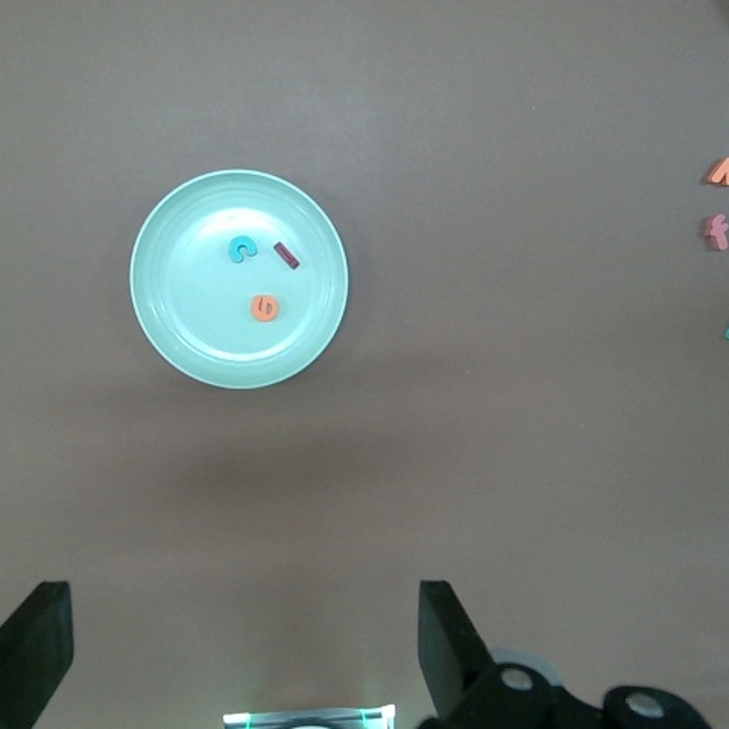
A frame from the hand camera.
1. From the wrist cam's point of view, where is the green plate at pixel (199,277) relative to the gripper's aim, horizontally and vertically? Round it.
In the wrist camera view, aligning the jaws with the green plate at pixel (199,277) takes a move of 0.07 metres left and 0.12 metres up.
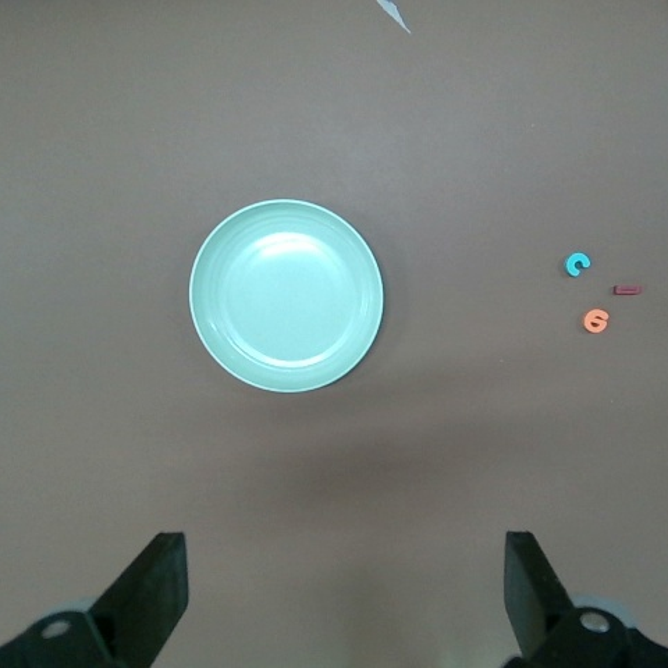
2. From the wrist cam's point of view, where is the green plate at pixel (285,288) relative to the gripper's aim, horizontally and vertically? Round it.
In the wrist camera view, aligning the jaws with the green plate at pixel (285,288) takes a move of 0.09 metres left and 0.08 metres up.
